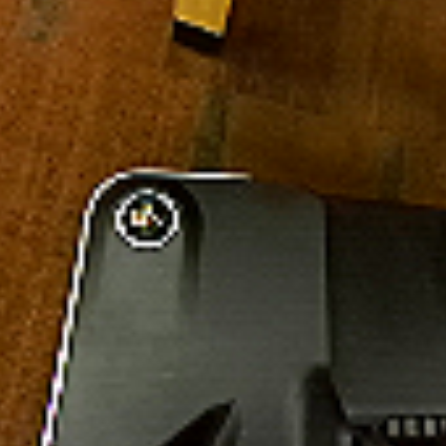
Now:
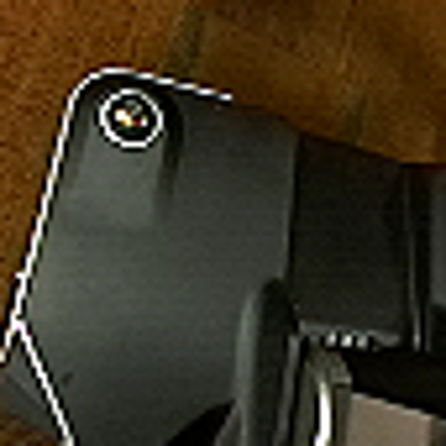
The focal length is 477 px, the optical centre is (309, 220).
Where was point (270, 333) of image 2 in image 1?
[316, 429]
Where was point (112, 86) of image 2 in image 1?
[125, 191]
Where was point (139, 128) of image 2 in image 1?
[155, 227]
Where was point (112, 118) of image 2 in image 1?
[128, 221]
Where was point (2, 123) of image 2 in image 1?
[48, 232]
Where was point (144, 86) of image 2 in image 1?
[156, 184]
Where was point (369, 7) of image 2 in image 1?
[392, 53]
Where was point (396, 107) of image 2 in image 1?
[436, 147]
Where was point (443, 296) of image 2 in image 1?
out of view
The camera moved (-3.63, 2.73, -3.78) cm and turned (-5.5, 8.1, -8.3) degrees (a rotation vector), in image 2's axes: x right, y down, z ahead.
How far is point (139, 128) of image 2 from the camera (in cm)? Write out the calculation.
In image 1: (155, 227)
Lens distortion: small
Without the rotation = (155, 227) rotated by (5.5, -8.1, 8.3) degrees = (80, 151)
Shift in x = 80 - 139 = -59 px
Pixels from centre = 80 - 309 = -229 px
Depth = (focal length * move right - pixels from centre * move ahead) / shift = (477 * (-3.63) - (-229) * (-3.78)) / (-59) = (-1731.51 - 865.62) / (-59) = -2597.13 / (-59) = 44.0 cm
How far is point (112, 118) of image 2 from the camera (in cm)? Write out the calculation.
In image 1: (128, 221)
Lens distortion: small
Without the rotation = (128, 221) rotated by (5.5, -8.1, 8.3) degrees = (50, 140)
Shift in x = 50 - 112 = -62 px
Pixels from centre = 50 - 309 = -259 px
Depth = (focal length * move right - pixels from centre * move ahead) / shift = (477 * (-3.63) - (-259) * (-3.78)) / (-62) = (-1731.51 - 979.02) / (-62) = -2710.53 / (-62) = 43.7 cm
